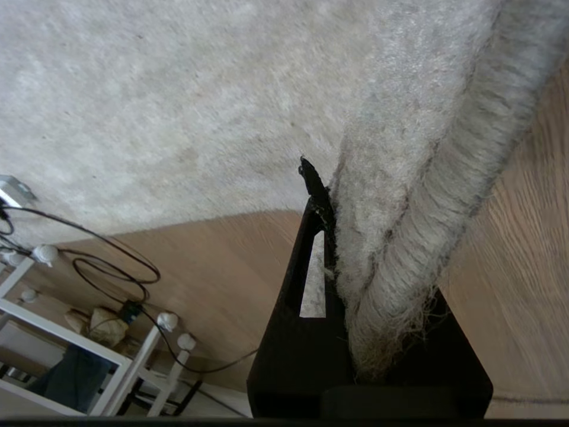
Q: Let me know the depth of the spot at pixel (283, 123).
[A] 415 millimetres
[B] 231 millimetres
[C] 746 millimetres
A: A
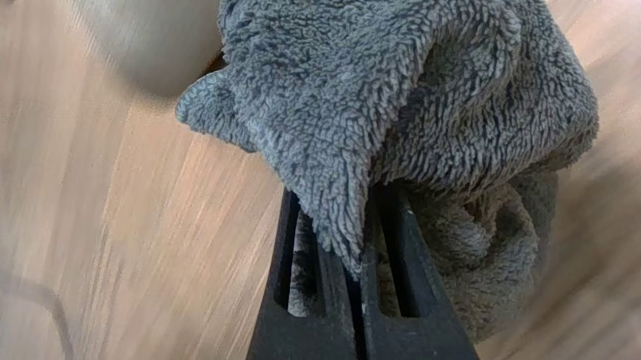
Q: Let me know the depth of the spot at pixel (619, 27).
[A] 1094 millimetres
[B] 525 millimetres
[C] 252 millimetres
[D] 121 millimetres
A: C
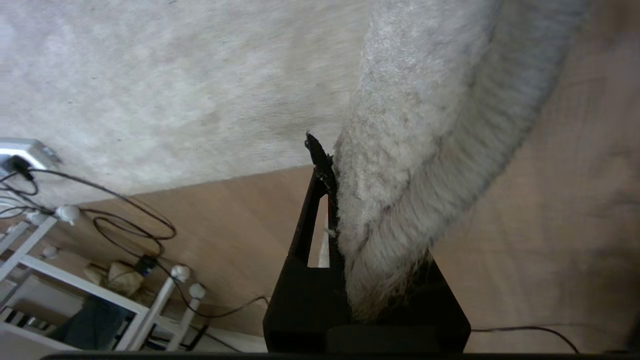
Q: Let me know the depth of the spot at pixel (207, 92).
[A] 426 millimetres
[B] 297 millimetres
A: A
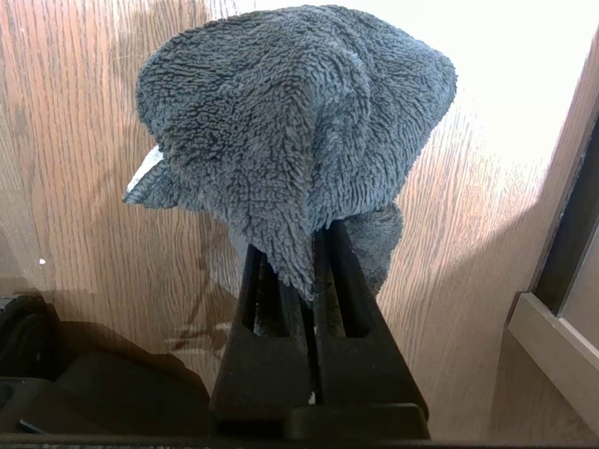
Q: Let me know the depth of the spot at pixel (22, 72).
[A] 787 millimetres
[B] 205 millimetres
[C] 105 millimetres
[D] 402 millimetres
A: D
